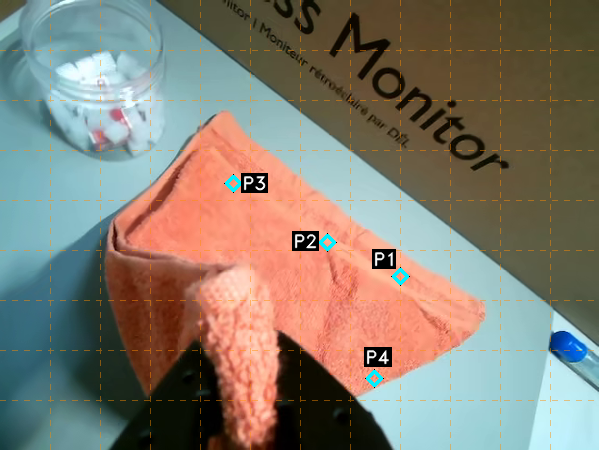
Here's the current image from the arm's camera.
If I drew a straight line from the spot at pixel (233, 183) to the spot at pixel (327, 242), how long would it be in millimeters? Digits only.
55
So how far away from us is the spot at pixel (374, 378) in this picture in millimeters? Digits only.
299
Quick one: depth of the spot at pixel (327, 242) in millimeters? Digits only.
311
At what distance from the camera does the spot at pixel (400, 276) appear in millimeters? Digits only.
324
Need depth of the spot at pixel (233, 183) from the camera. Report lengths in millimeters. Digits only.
297
